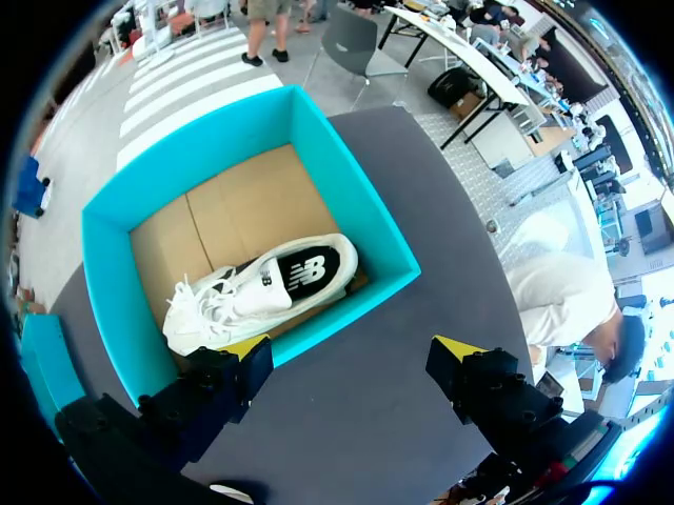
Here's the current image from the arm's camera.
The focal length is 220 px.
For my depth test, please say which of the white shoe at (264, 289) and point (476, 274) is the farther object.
Point (476, 274).
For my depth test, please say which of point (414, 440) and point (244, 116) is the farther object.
Point (414, 440).
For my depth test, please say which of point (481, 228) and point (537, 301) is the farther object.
Point (537, 301).
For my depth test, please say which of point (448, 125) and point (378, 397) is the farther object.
Point (448, 125).
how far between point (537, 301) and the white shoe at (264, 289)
Around 76.9 cm.
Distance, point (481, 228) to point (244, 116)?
Around 51.4 cm.
